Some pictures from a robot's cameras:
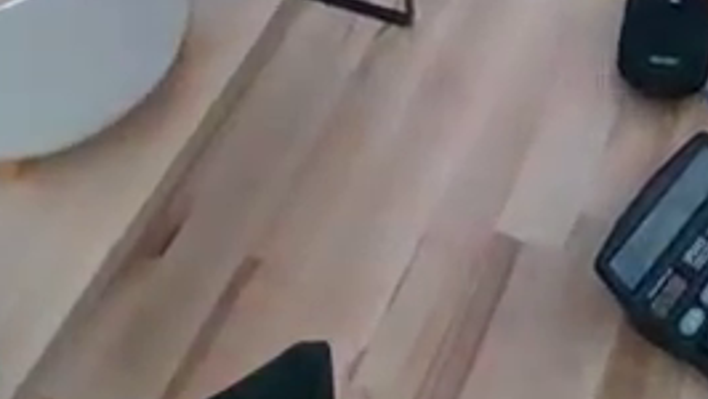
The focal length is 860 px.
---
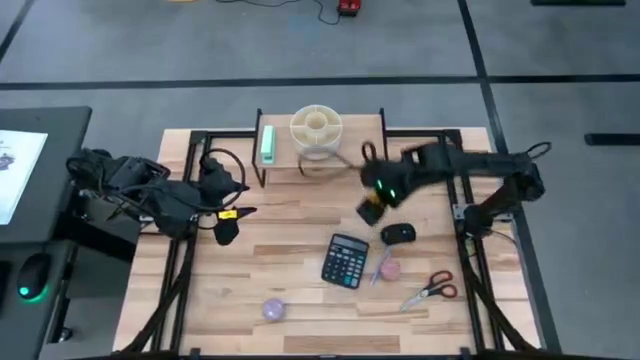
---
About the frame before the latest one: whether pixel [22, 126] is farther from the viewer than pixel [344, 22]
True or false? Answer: false
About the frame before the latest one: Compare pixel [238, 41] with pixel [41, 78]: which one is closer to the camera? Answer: pixel [41, 78]
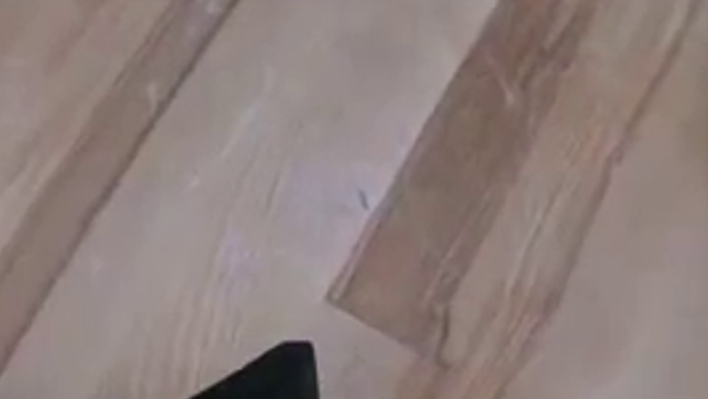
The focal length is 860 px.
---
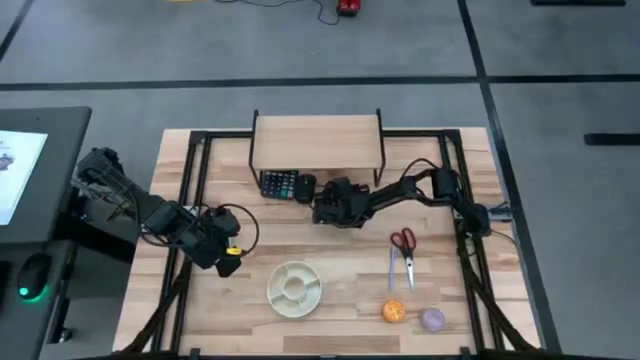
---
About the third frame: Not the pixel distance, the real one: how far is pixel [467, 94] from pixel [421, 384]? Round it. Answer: ~9 cm
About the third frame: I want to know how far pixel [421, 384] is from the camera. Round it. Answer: ~26 cm
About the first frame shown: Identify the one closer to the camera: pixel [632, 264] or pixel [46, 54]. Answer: pixel [46, 54]
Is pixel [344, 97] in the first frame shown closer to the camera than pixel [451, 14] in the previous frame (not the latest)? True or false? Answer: false
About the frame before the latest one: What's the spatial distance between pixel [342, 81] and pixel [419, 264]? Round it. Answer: ~6 cm
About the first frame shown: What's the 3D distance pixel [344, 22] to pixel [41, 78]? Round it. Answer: ~34 cm
